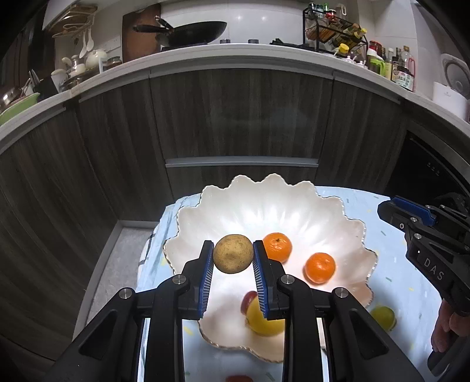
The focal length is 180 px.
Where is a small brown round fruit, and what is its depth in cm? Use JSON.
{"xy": [234, 249], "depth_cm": 10.7}
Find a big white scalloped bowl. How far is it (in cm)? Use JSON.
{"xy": [250, 208], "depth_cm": 31.6}
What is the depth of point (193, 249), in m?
0.24
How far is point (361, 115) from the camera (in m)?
0.48
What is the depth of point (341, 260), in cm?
23.2
